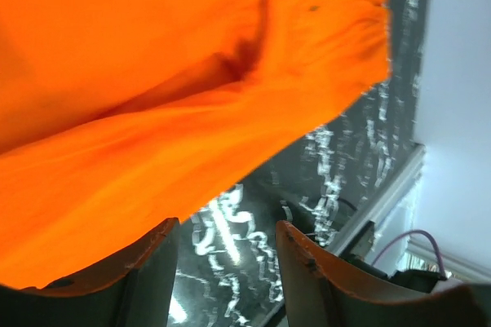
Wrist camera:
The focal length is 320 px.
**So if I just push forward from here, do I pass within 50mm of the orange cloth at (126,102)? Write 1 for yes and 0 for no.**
0

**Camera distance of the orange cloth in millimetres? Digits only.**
181

